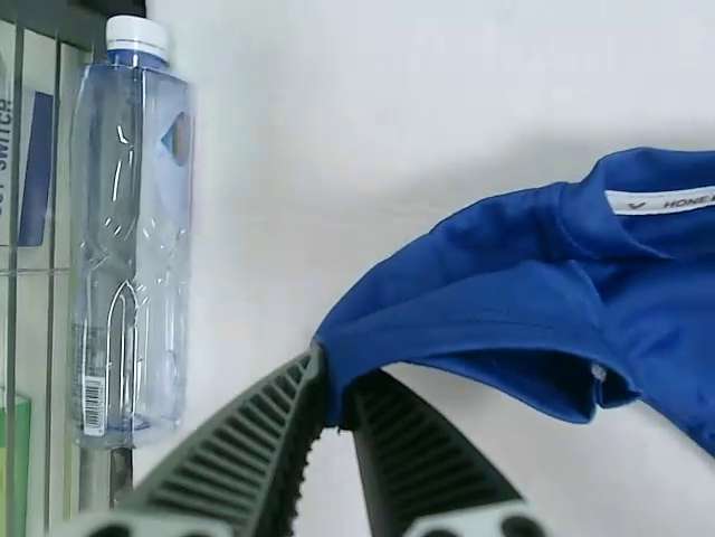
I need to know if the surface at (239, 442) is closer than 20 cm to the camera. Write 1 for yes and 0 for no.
1
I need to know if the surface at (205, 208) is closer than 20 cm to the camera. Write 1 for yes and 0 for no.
0
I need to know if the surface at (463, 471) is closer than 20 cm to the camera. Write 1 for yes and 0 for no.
1
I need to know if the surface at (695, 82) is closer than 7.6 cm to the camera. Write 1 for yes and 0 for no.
0
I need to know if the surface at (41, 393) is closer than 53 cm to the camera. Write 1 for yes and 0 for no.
1
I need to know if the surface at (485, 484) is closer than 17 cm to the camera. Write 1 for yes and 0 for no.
1
